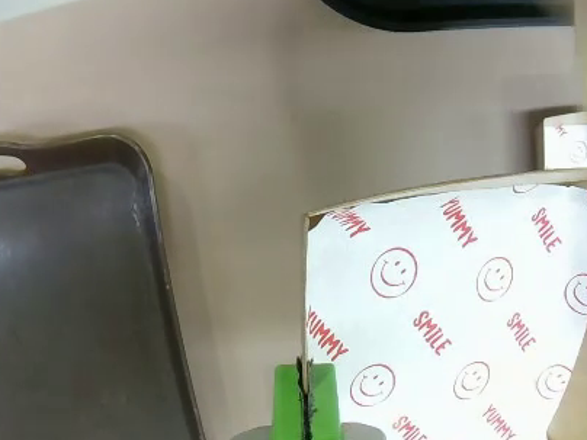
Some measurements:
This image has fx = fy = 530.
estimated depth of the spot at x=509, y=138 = 0.374 m.
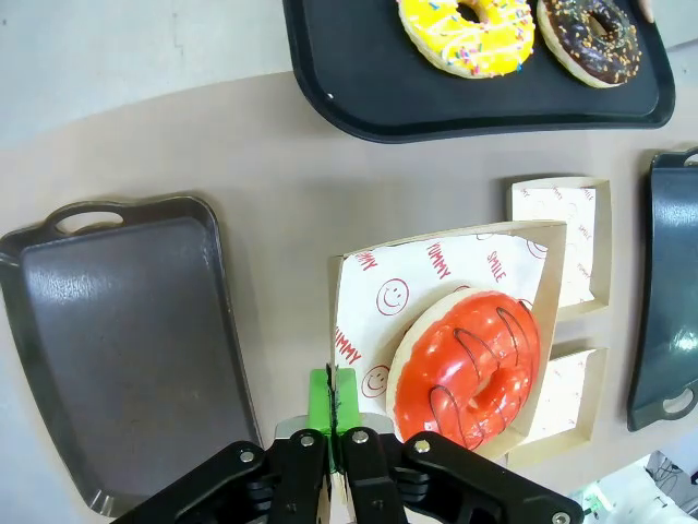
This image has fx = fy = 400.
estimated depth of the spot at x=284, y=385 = 0.400 m.
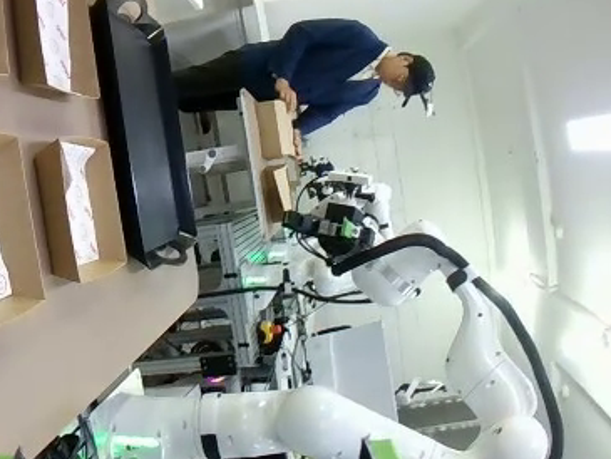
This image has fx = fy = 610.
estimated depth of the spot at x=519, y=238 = 4.641 m.
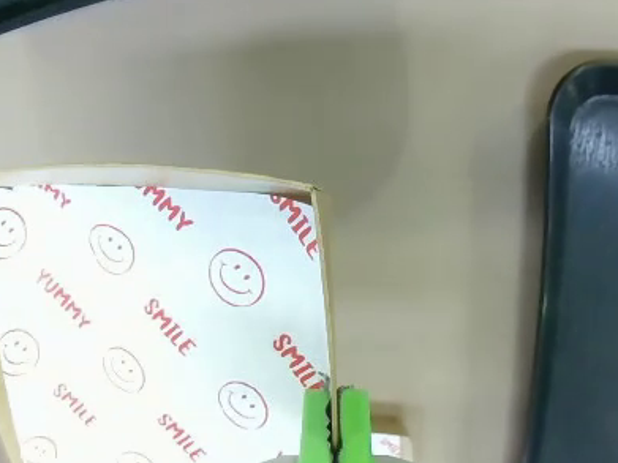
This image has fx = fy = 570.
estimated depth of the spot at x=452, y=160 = 0.309 m.
